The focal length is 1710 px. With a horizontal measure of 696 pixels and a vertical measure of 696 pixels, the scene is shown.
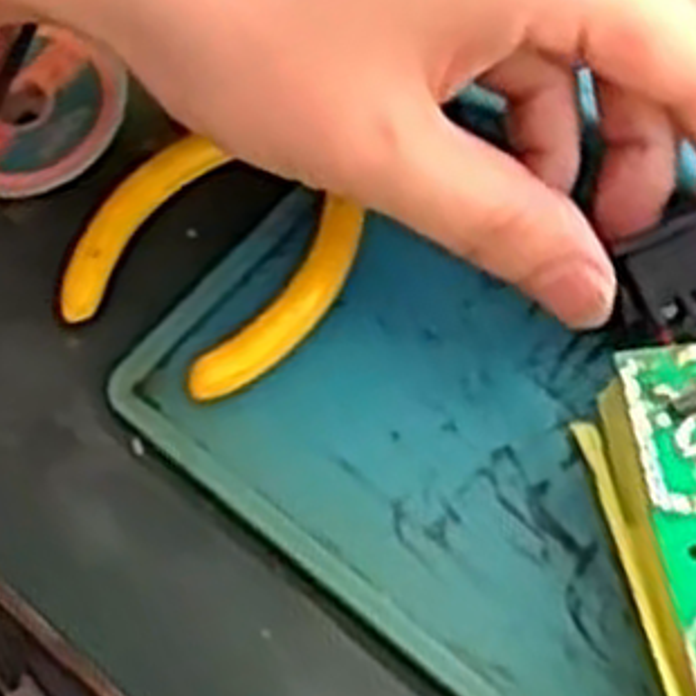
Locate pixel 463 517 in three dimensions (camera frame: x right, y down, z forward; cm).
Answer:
(2.2, 3.3, 34.0)

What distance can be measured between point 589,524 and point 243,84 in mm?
109

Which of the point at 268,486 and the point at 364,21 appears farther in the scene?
the point at 268,486

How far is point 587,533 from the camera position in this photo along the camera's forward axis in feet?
1.108

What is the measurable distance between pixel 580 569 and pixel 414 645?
3.5 cm

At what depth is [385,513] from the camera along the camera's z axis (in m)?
0.339

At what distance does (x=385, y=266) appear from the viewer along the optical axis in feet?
1.180

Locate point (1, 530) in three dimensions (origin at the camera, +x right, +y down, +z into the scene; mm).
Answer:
(-70, 37, 341)

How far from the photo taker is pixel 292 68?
0.303 metres

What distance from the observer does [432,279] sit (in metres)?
0.359

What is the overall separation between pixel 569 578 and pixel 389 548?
3.4 centimetres

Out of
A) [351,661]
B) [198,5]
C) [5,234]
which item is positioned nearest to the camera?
[198,5]

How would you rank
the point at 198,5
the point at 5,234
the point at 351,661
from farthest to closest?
the point at 5,234
the point at 351,661
the point at 198,5

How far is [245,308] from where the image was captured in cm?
35.5

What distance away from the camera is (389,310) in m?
0.356

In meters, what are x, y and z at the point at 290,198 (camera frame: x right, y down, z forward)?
(-0.012, -0.032, 0.368)

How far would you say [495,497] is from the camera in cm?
34.1

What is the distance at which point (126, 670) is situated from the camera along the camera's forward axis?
1.076 feet

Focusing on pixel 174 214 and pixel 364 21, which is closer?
pixel 364 21

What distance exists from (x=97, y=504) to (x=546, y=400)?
0.092 meters

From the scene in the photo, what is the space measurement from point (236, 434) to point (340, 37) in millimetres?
88

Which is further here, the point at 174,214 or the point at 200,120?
the point at 174,214
